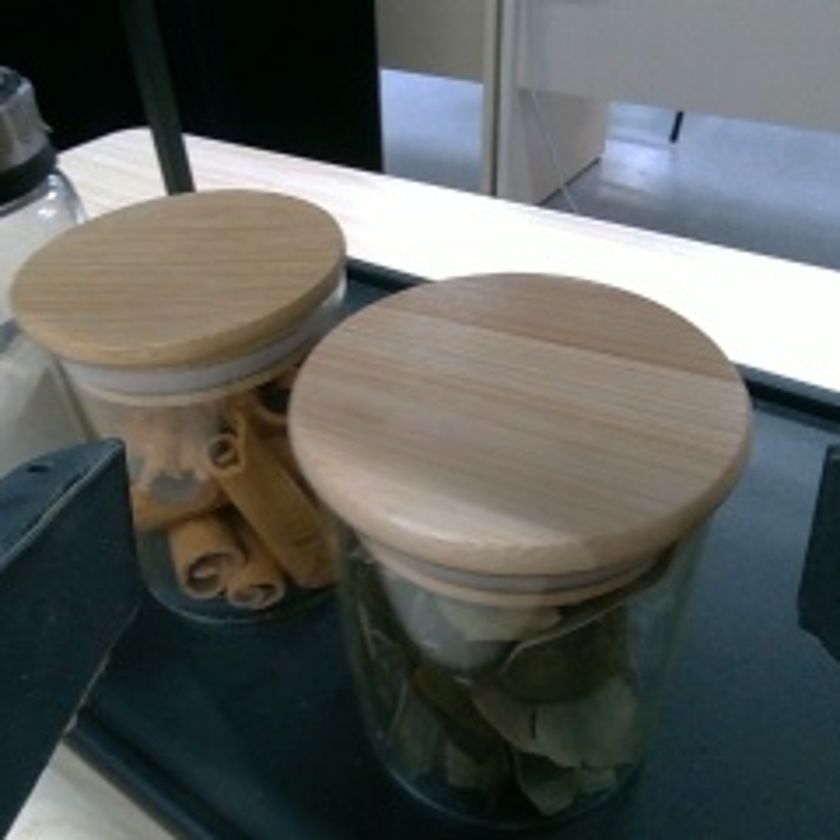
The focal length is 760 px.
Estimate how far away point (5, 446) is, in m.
0.192
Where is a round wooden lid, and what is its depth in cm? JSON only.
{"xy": [187, 278], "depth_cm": 13.8}
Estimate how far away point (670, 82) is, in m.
1.382
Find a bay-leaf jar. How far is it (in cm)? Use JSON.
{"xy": [523, 421], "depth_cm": 10.0}
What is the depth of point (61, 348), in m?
0.126
